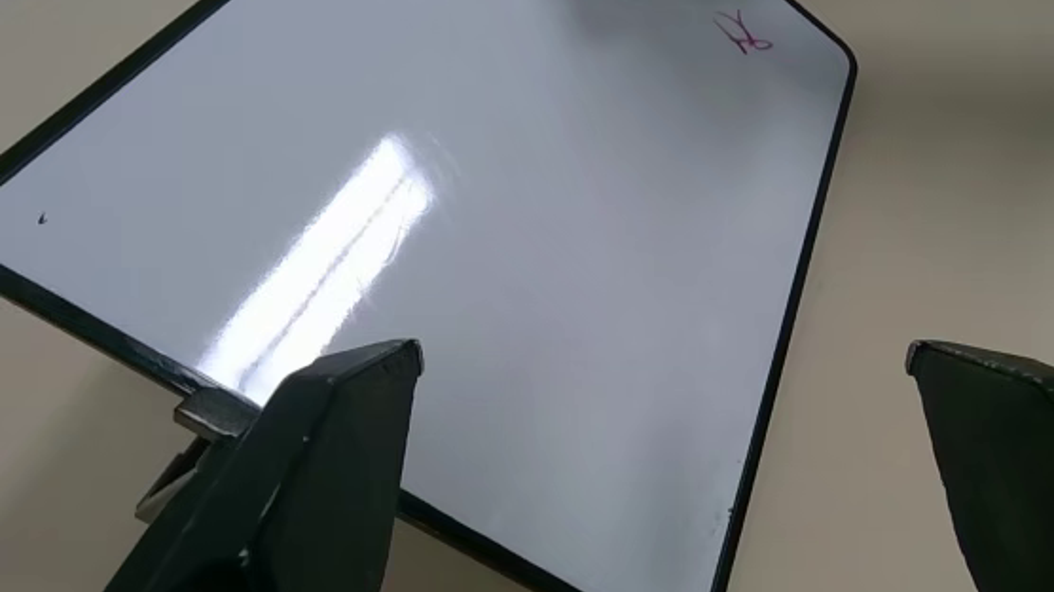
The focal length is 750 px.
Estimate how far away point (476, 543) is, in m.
0.168
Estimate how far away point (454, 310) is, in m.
0.187
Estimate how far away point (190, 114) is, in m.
0.171
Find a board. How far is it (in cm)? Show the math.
Location: (499, 118)
Edges: (191, 9), (785, 338)
Apparent size = sqrt((785 - 191)^2 + (338 - 9)^2) = 679 px
Real size: about 19.0 cm
Distance = focal length * real size / apparent size = 750 * 19.0 / 679 = 21.0 cm
